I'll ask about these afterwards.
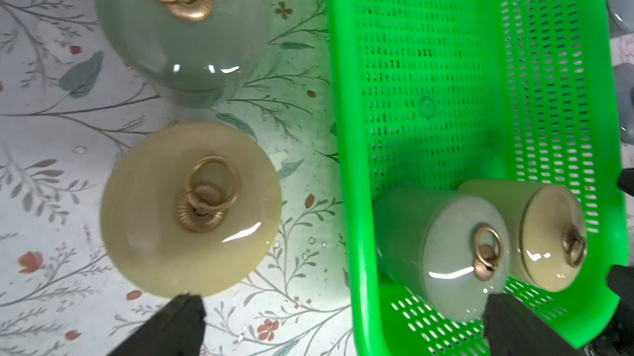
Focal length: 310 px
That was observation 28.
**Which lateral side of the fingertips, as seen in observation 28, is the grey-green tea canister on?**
Right

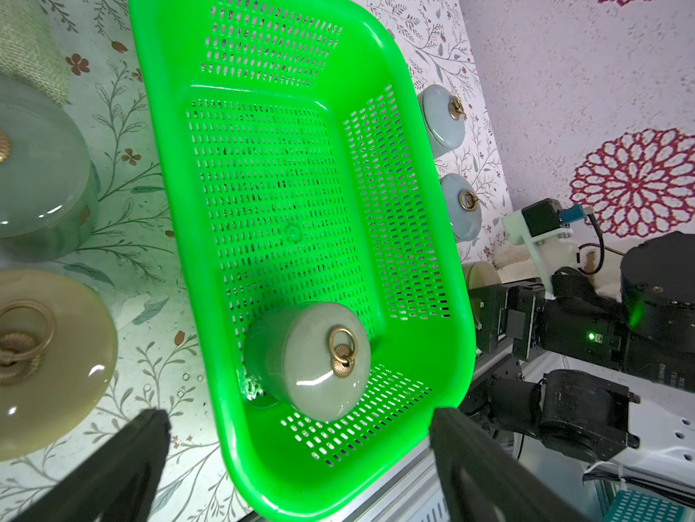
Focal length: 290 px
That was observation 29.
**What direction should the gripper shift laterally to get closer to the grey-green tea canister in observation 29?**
Left

